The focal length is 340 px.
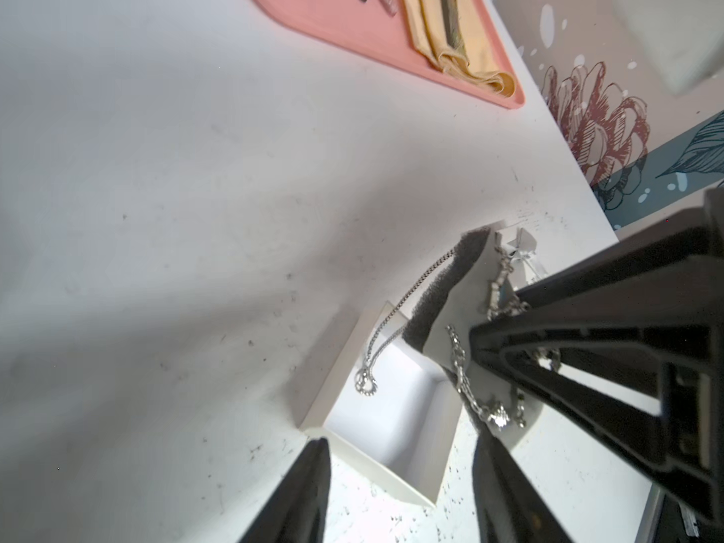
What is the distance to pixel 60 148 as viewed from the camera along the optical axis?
17.2 centimetres

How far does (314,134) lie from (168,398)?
0.179 meters

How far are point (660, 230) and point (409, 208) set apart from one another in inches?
7.48

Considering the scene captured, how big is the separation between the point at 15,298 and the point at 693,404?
0.227m

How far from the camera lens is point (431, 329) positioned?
116 mm

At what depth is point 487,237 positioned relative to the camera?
0.125 m

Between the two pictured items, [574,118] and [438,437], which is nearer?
[438,437]

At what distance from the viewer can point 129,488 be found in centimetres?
14.3

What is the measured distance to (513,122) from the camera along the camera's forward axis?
440mm

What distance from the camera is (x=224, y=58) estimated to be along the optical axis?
0.772 ft

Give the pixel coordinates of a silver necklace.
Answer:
(465, 383)

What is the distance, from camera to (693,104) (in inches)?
17.15

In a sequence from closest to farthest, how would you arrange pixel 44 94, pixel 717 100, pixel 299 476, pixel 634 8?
pixel 634 8
pixel 299 476
pixel 44 94
pixel 717 100

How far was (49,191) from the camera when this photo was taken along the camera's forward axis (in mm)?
164

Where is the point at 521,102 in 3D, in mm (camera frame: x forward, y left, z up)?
(445, -224, 223)

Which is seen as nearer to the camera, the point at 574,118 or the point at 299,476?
the point at 299,476

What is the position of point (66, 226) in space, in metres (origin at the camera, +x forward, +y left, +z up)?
(0.163, 0.126, 0.019)

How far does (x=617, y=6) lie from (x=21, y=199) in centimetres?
21.6
